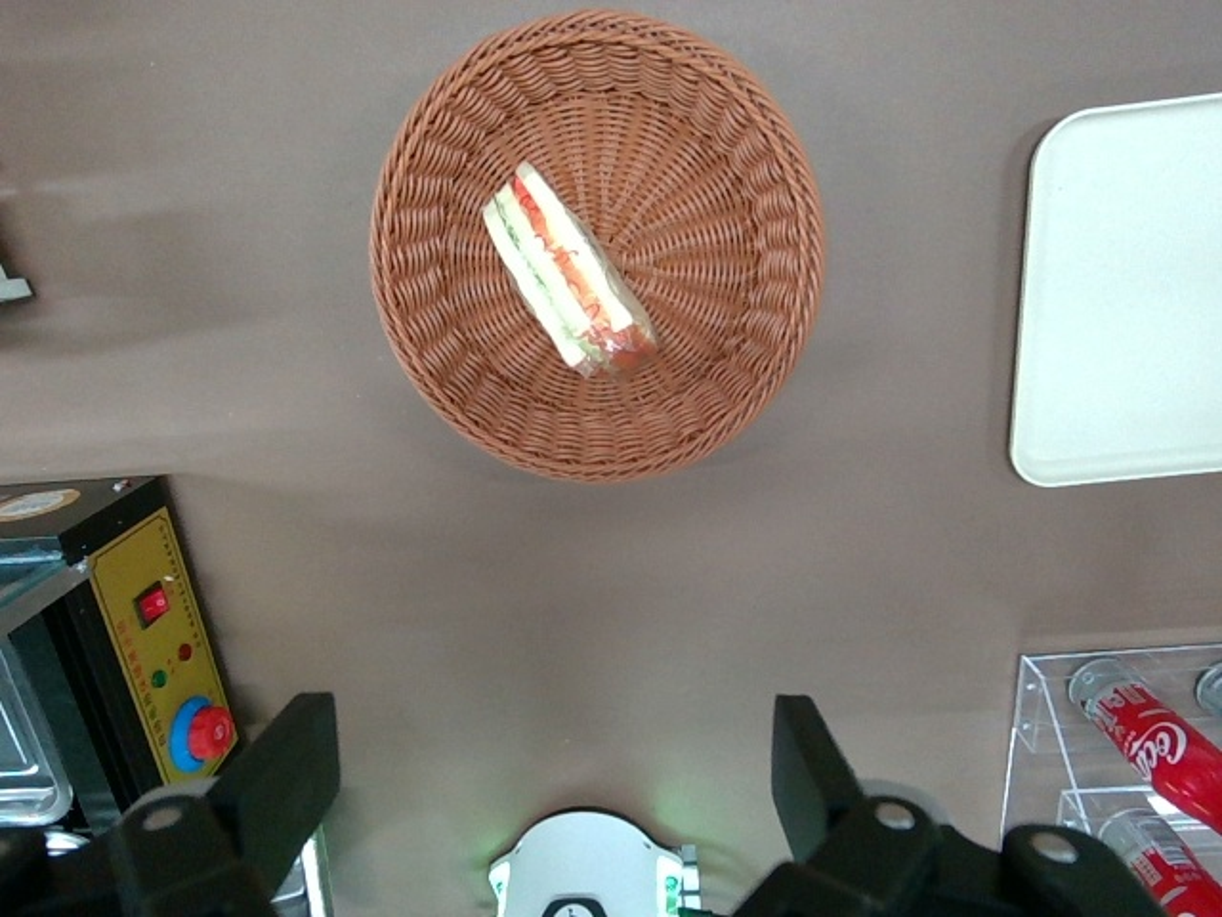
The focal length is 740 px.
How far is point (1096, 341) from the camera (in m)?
0.536
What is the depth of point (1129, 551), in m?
0.595
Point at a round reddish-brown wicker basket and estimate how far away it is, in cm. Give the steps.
Pixel: (707, 213)
Edges: (433, 83), (760, 410)
Size in pixels = √((760 - 433)² + (410 - 83)²) = 462 px
True size ≈ 28.9 cm
Distance from the camera = focal length × true size / size in pixels = 740 × 28.9 / 462 = 46.3 cm
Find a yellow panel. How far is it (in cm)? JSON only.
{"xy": [163, 640], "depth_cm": 57.1}
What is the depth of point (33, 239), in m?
0.531
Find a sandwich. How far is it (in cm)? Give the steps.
Pixel: (568, 274)
Edges: (525, 299), (598, 248)
Size in pixels = √((598 - 525)² + (299 - 248)²) = 89 px
True size ≈ 5.3 cm
Distance from the camera = focal length × true size / size in pixels = 740 × 5.3 / 89 = 44.1 cm
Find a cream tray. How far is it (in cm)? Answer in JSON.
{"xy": [1127, 287], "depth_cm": 52.2}
